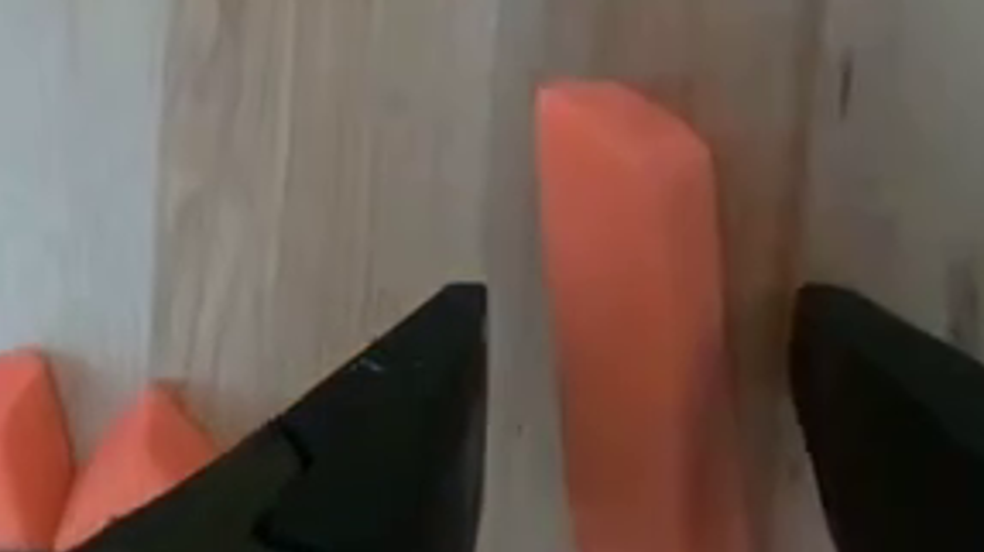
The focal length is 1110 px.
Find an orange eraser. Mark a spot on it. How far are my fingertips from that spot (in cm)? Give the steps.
Where the fingertips would meet: pixel (648, 327), depth ≈ 10.9 cm
Orange eraser: pixel (622, 159), depth ≈ 9.5 cm
Forward = object depth − fingertip depth = 9.5 − 10.9 = -1.4 cm
Right of the fingertips ≈ -0.4 cm
Down from the fingertips ≈ -1.7 cm
Total distance = √(forward² + right² + down²) = √((-1.4)² + (-0.4)² + (-1.7)²) = 2.2 cm
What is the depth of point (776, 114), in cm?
10.4
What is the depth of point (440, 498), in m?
0.08
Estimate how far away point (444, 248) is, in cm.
11.8
